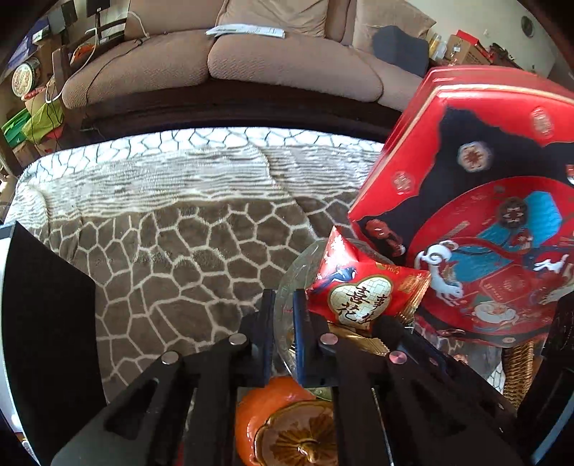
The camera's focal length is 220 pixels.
- Compute the depth of the spot at [195, 303] in camera coordinates. Tell me briefly.
- 7.0 in, roughly.
- Assess if the spot at [272, 280] is at a larger distance from the camera than the spot at [202, 160].
- No
- Is the spot at [308, 381] nearer to the camera than the spot at [242, 237], or the other way round? Tell me briefly.
- the spot at [308, 381]
- Please tell me the depth of the spot at [111, 310] as seen from the camera. Tell me briefly.
- Estimated at 6.0 in.
- Estimate how far from the lens the spot at [187, 137] is. Answer in a sentence.
- It's 10.2 in away.
